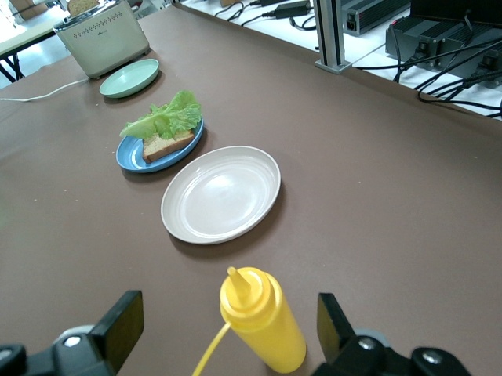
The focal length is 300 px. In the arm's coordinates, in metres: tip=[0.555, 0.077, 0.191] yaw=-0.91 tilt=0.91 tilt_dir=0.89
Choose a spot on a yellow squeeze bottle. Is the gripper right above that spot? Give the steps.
Yellow squeeze bottle: at (253, 305)
Going straight down, the gripper lands at: (264, 336)
Offset right in the picture ≈ -0.001 m
Offset up in the picture ≈ 0.015 m
Picture right, in the arm's axes = (cos(yaw), sin(yaw)) = (cos(-0.91), sin(-0.91)) = (0.614, -0.790)
Picture up, in the arm's axes = (-sin(yaw), cos(yaw)) = (0.790, 0.614)
Move = offset right × picture right + offset up × picture up = -0.001 × (0.614, -0.790) + 0.015 × (0.790, 0.614) = (0.011, 0.010) m
Target = tip + move = (0.555, 0.077) + (0.011, 0.010) = (0.566, 0.087) m
Length of the move = √(0.011² + 0.010²) = 0.015 m
Lined up (within 0.02 m)? 0.015 < 0.02, so yes
